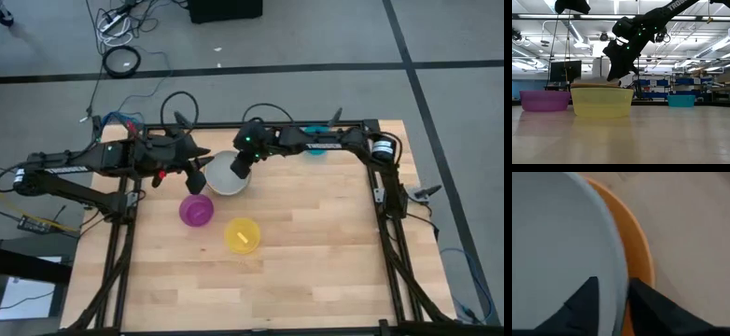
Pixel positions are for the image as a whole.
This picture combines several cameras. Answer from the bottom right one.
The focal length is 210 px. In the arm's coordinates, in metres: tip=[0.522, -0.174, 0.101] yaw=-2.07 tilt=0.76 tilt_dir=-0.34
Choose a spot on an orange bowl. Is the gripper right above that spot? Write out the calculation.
Orange bowl: pixel (638, 263)
Spot straight below the gripper: (616, 309)
Error right in the picture ≈ 0.019 m
Error up in the picture ≈ 0.022 m
Picture right, in the arm's axes = (cos(yaw), sin(yaw)) = (cos(-2.07), sin(-2.07)) = (-0.479, -0.878)
Picture up, in the arm's axes = (-sin(yaw), cos(yaw)) = (0.878, -0.479)
Move = error right × picture right + error up × picture up = 0.019 × (-0.479, -0.878) + 0.022 × (0.878, -0.479) = (0.010, -0.027) m
Goal = tip + move = (0.522, -0.174) + (0.010, -0.027) = (0.532, -0.201) m
Length of the move = √(0.010² + (-0.027)²) = 0.029 m
Lined up (within 0.02 m)? 0.029 ≥ 0.02, so no
